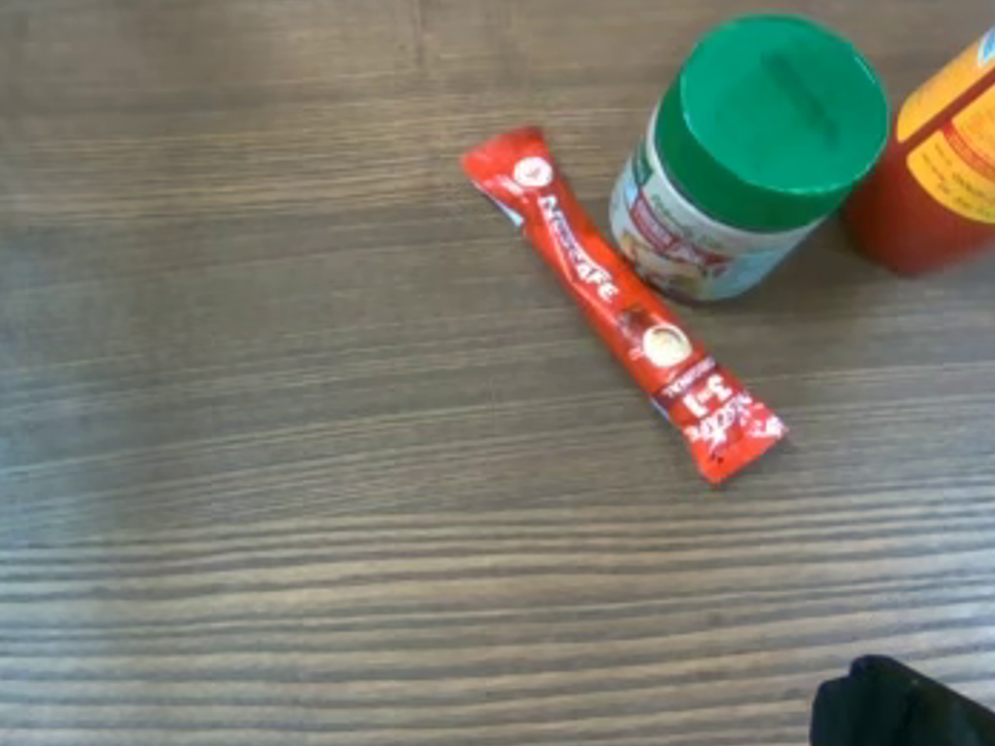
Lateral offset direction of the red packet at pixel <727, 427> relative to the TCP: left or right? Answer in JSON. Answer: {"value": "right"}
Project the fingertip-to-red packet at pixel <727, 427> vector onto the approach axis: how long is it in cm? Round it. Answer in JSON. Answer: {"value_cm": 21}
